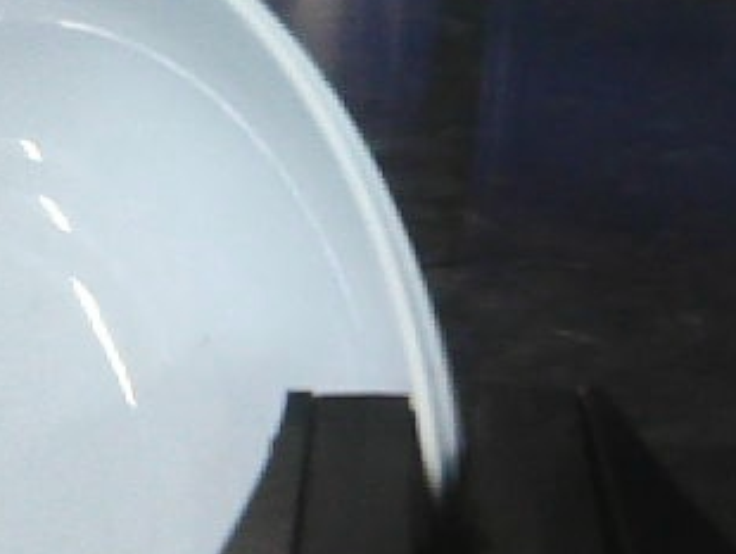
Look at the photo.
I'd like the distance from the camera to the point at x=404, y=467.
A) 19.3 cm B) 36.8 cm C) 10.1 cm
C
between the point at x=224, y=79 and the point at x=708, y=165 which is further from camera
A) the point at x=224, y=79 B) the point at x=708, y=165
B
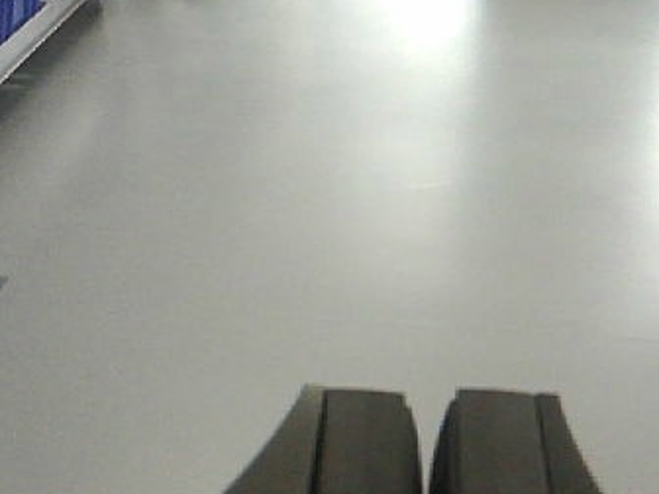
I'd like the distance from the camera to the point at x=510, y=461.
A) 10.4 cm B) 7.4 cm
A
between the point at x=369, y=342 and the point at x=465, y=226 which is further from camera
A) the point at x=369, y=342 B) the point at x=465, y=226
B
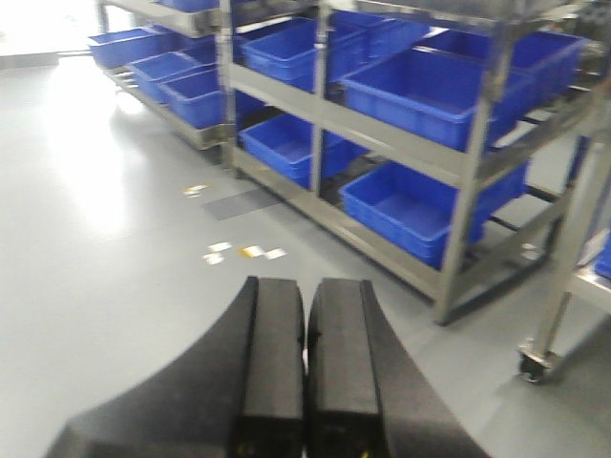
I'd like the distance from the camera to the point at x=185, y=285.
A) 158.4 cm B) 322.7 cm
A
between the point at x=90, y=250 and the point at x=459, y=232 which is further from camera
A) the point at x=90, y=250 B) the point at x=459, y=232
A
